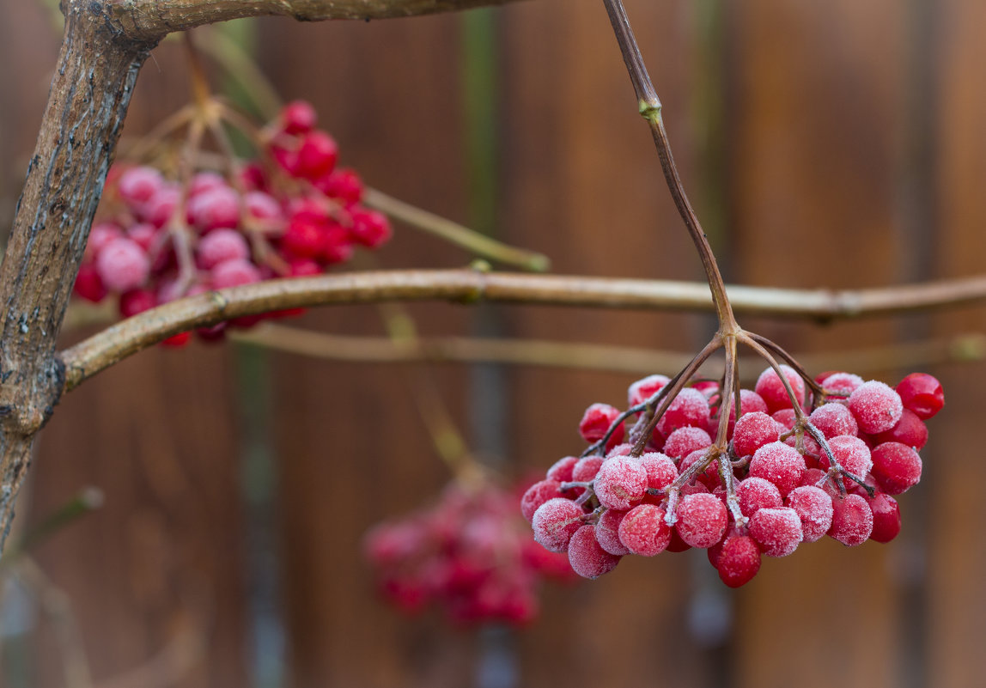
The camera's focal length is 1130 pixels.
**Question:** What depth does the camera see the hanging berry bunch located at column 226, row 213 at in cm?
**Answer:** 27.7 centimetres

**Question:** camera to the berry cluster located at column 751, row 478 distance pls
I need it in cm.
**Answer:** 19.9 centimetres

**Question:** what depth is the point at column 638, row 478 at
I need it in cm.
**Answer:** 19.8 centimetres

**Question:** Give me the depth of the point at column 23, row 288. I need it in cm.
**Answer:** 21.1 centimetres

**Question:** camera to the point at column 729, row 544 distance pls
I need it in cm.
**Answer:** 19.8 centimetres

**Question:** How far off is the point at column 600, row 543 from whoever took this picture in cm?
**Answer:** 20.3 centimetres

